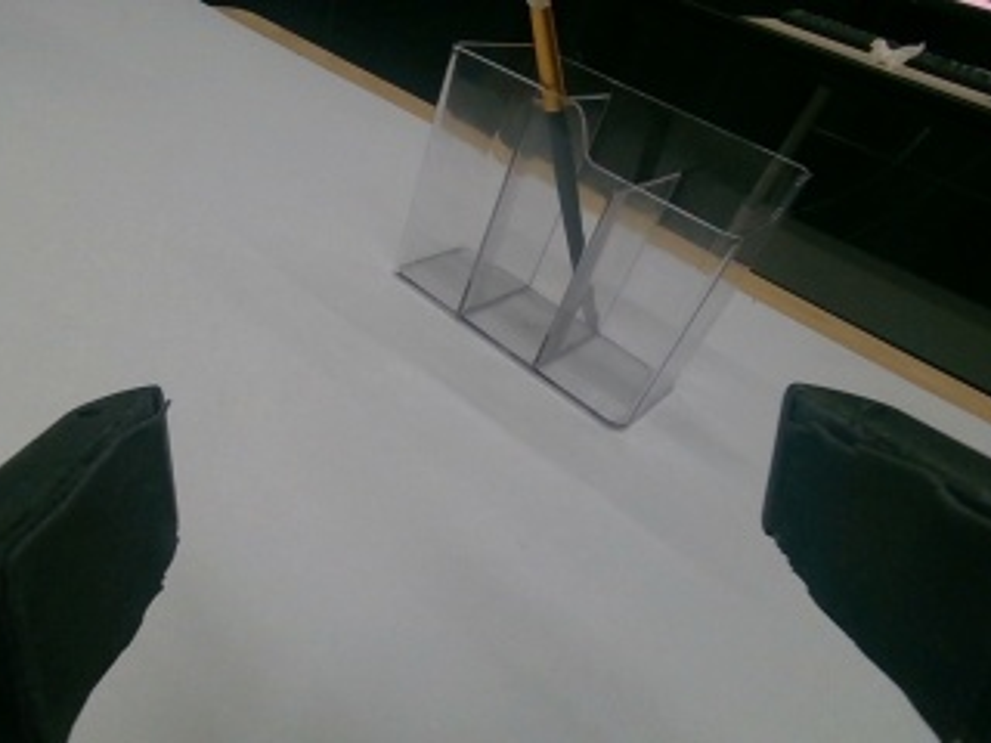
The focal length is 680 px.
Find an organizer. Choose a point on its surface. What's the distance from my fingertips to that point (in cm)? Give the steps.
Where the fingertips would meet: pixel (460, 410), depth: about 11.2 cm
Organizer: pixel (599, 304), depth: about 24.5 cm
Forward = object depth - fingertip depth = 24.5 - 11.2 = 13.3 cm
Right of the fingertips: about 6.1 cm
Down from the fingertips: about -3.1 cm
Straight-line distance = sqrt(forward^2 + right^2 + down^2) = sqrt(13.3^2 + 6.1^2 + (-3.1)^2) = 15.0 cm
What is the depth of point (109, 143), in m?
0.341
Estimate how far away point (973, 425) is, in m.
0.343
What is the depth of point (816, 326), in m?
0.435
